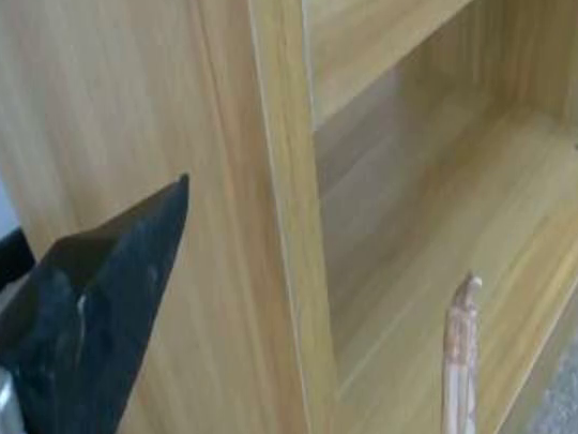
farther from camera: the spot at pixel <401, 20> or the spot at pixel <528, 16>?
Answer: spot at pixel <528, 16>
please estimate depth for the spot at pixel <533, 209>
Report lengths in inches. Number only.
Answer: 24.0
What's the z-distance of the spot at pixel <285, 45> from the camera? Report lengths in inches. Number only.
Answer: 5.2
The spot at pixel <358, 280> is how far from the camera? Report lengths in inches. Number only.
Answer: 23.6
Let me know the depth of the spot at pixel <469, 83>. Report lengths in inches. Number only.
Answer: 29.2
